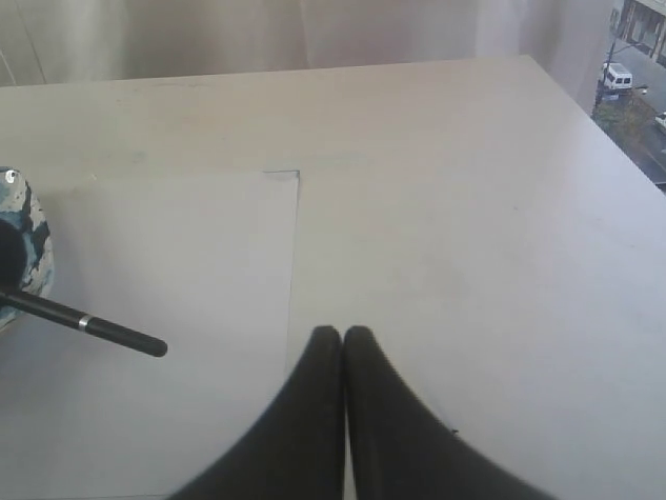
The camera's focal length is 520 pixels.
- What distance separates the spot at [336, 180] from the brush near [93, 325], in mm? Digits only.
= 257
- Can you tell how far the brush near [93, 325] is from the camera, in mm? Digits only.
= 277
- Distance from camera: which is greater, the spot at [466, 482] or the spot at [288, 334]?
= spot at [288, 334]
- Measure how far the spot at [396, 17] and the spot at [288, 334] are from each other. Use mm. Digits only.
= 566
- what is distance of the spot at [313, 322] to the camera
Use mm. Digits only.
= 340
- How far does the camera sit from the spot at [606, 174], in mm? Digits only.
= 459
